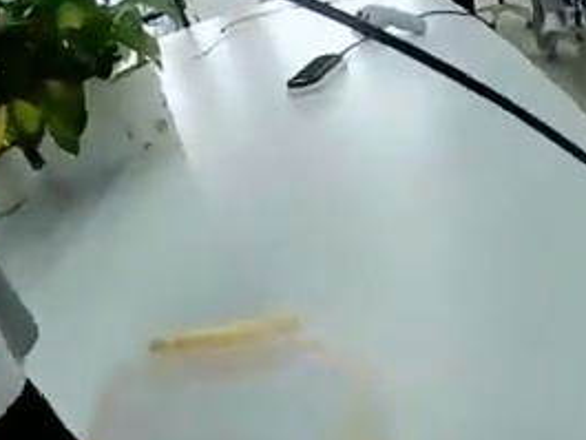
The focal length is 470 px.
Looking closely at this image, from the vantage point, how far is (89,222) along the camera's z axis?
489 mm

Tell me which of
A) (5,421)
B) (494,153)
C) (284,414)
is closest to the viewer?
(5,421)

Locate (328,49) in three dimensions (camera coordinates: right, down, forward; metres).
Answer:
(0.059, -0.294, 0.763)

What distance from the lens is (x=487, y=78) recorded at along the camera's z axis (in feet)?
1.662

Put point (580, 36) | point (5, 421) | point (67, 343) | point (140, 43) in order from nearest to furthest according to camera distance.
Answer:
point (5, 421) < point (67, 343) < point (140, 43) < point (580, 36)

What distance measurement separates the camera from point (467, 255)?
27.9 centimetres

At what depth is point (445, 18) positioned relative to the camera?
785 millimetres

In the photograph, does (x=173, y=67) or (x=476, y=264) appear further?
(x=173, y=67)

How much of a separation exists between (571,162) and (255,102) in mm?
415

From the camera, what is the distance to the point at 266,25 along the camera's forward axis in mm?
1150

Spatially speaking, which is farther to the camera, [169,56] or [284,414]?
[169,56]

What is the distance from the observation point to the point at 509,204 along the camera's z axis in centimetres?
30.9

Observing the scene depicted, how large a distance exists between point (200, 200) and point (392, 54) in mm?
394

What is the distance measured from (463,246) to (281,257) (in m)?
0.124

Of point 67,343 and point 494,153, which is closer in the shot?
point 67,343

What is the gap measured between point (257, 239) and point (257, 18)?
114.4 cm

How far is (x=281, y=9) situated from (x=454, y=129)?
1.095 metres

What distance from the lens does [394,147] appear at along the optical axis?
417 millimetres

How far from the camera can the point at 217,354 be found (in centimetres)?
27.1

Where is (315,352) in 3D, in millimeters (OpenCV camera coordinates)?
(12, 73, 250)

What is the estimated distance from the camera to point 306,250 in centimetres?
32.6

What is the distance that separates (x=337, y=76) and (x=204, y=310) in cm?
43.4

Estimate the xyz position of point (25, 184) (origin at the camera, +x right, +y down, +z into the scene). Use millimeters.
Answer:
(-412, -77, 650)
